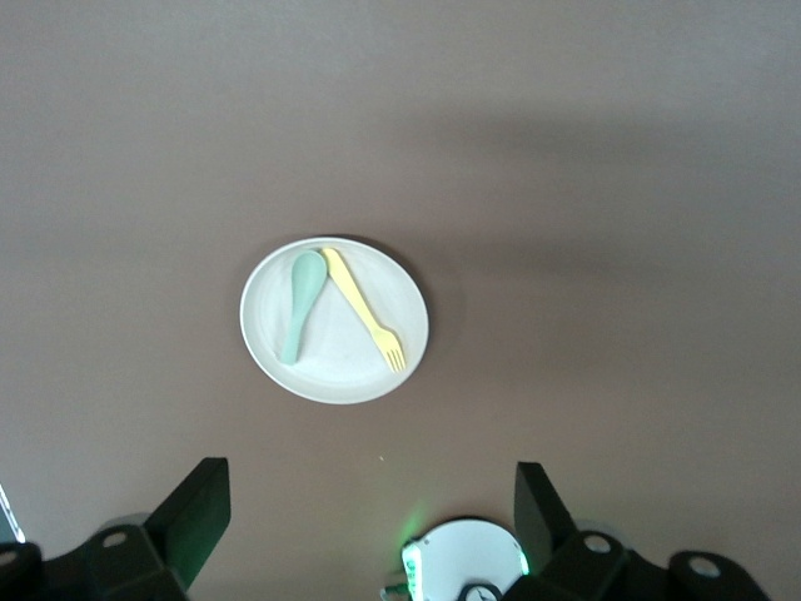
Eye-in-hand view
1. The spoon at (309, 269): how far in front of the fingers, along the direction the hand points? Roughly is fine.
34 centimetres
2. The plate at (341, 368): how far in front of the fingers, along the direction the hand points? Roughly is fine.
40 centimetres
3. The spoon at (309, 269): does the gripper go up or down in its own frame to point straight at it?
up
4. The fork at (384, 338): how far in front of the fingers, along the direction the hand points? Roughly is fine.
37 centimetres
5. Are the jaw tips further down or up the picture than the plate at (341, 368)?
down
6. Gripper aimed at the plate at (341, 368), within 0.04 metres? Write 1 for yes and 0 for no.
0
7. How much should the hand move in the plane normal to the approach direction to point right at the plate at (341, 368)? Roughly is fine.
left 6 centimetres, down 5 centimetres
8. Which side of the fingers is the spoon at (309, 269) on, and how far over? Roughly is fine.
left 9 centimetres
